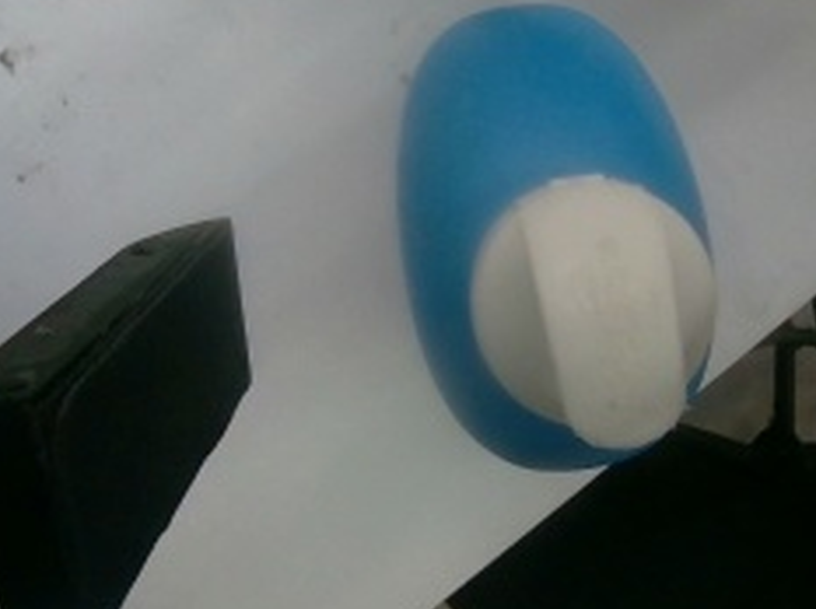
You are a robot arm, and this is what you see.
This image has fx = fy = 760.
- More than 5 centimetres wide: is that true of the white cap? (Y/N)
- N
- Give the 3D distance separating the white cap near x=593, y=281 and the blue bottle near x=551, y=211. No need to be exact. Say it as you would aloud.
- one centimetre
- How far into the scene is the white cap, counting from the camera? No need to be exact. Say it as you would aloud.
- nine centimetres
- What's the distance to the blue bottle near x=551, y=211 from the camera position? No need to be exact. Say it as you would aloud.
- ten centimetres
